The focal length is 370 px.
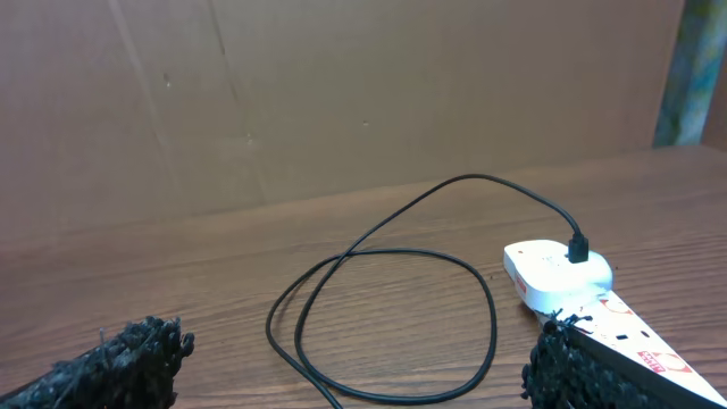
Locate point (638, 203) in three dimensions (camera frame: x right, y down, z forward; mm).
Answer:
(356, 1, 466)

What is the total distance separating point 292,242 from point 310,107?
0.217 m

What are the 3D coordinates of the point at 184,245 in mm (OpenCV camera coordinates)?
(-267, 65, 558)

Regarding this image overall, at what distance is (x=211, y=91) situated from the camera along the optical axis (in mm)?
571

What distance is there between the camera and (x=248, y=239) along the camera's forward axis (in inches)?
21.45

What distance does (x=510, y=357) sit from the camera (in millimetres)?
297

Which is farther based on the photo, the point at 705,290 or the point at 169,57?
the point at 169,57

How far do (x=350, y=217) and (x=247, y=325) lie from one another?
0.751 feet

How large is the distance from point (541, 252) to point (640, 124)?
39.4 cm

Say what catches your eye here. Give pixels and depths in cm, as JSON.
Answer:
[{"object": "plug", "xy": [563, 273], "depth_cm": 29.5}, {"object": "brown cardboard wall", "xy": [340, 92], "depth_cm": 57.4}]

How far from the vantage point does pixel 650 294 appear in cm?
32.9

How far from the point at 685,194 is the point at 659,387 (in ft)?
1.805

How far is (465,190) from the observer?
579 mm

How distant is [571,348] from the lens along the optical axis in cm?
8.0

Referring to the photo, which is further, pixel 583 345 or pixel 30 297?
pixel 30 297

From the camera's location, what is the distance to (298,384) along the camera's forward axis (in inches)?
12.02

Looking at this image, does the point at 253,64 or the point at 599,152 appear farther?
the point at 599,152

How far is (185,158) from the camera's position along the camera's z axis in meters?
0.616
